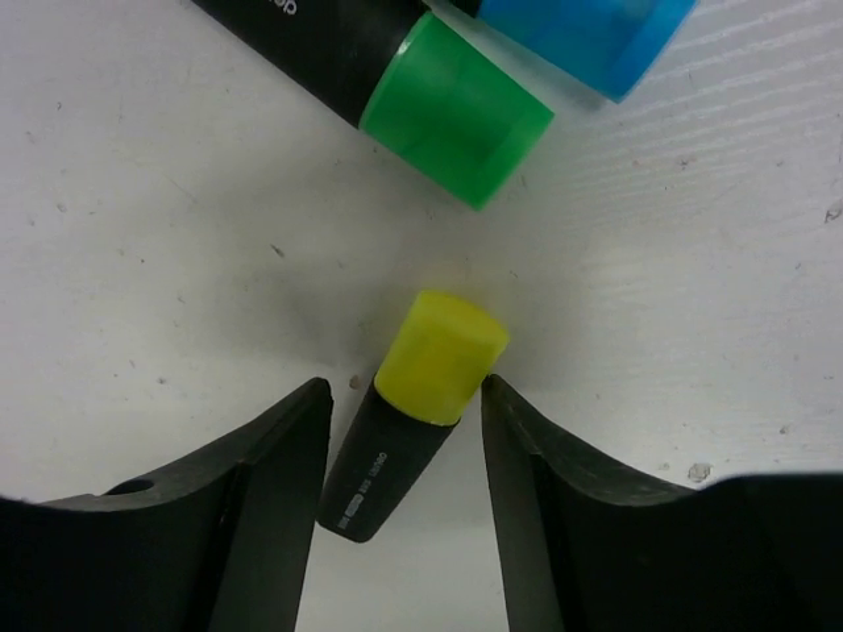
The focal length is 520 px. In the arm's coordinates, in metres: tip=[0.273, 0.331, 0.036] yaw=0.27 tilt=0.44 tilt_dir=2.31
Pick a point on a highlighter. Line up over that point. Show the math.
Highlighter: at (445, 348)
Going straight down, the gripper lands at: (405, 386)
Gap right in the picture: about 0.012 m
Gap up in the picture: about 0.018 m
Picture right, in the arm's axes = (cos(yaw), sin(yaw)) = (cos(0.27), sin(0.27)) = (0.964, 0.267)
Picture up, in the arm's axes = (-sin(yaw), cos(yaw)) = (-0.267, 0.964)
Move = gap right * picture right + gap up * picture up = 0.012 * (0.964, 0.267) + 0.018 * (-0.267, 0.964) = (0.007, 0.021) m
New position = tip + move = (0.273, 0.331) + (0.007, 0.021) = (0.280, 0.352) m
Length of the move = sqrt(0.007^2 + 0.021^2) = 0.022 m
Already lined up (within 0.02 m)? 0.022 >= 0.02, so no
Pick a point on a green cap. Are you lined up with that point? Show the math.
Green cap: at (443, 108)
Going straight down, the gripper lands at: (405, 386)
Gap right in the picture: about 0.013 m
Gap up in the picture: about 0.075 m
Picture right, in the arm's axes = (cos(yaw), sin(yaw)) = (cos(0.27), sin(0.27)) = (0.964, 0.267)
Picture up, in the arm's axes = (-sin(yaw), cos(yaw)) = (-0.267, 0.964)
Move = gap right * picture right + gap up * picture up = 0.013 * (0.964, 0.267) + 0.075 * (-0.267, 0.964) = (-0.007, 0.076) m
New position = tip + move = (0.273, 0.331) + (-0.007, 0.076) = (0.266, 0.407) m
Length of the move = sqrt((-0.007)^2 + 0.076^2) = 0.076 m
Lined up (within 0.02 m)? 0.076 >= 0.02, so no
